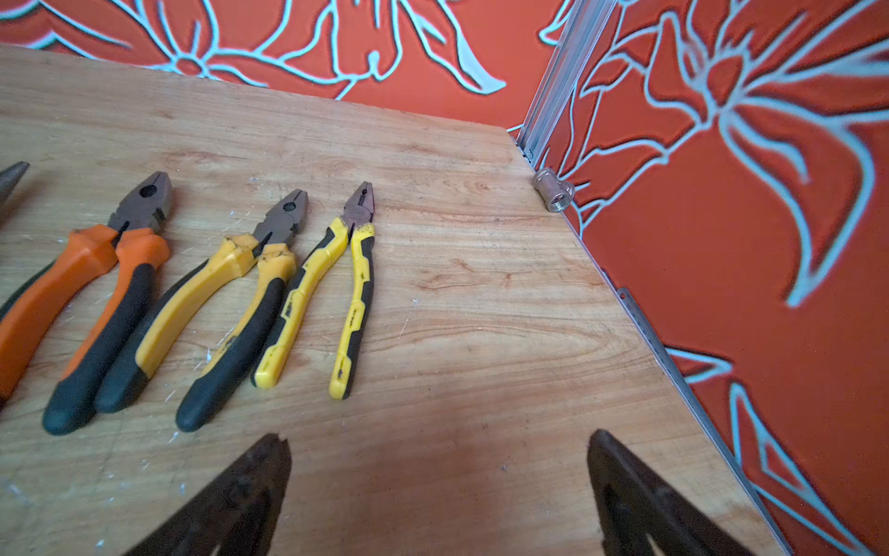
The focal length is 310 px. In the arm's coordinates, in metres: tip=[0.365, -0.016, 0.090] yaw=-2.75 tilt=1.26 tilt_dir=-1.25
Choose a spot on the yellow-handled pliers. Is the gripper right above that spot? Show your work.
Yellow-handled pliers: at (350, 226)
Where the gripper would land: (399, 505)
Error right in the picture ≈ -0.056 m
Error up in the picture ≈ 0.160 m
Picture right, in the arm's axes = (cos(yaw), sin(yaw)) = (cos(-2.75), sin(-2.75)) = (-0.924, -0.382)
Picture up, in the arm's axes = (-sin(yaw), cos(yaw)) = (0.382, -0.924)
Move = error right × picture right + error up × picture up = -0.056 × (-0.924, -0.382) + 0.160 × (0.382, -0.924) = (0.113, -0.126) m
New position = tip + move = (0.365, -0.016) + (0.113, -0.126) = (0.478, -0.142) m
Length of the move = √(0.113² + (-0.126)²) = 0.169 m
Lined up (within 0.02 m)? 0.169 ≥ 0.02, so no
